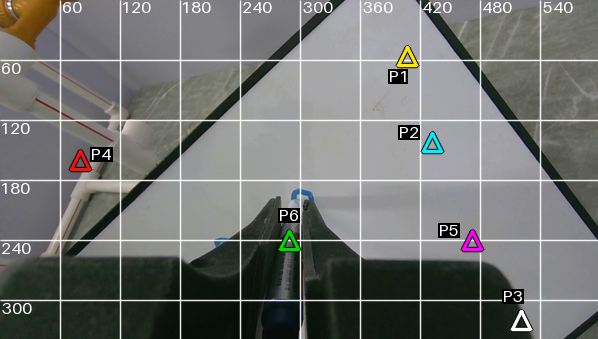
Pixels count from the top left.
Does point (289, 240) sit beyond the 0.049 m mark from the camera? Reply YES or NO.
YES.
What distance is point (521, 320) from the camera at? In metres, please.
0.031 m.
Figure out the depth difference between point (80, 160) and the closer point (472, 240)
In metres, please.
0.531 m.
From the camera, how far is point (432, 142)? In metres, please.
0.182 m.
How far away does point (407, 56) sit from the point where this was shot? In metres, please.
0.171 m.
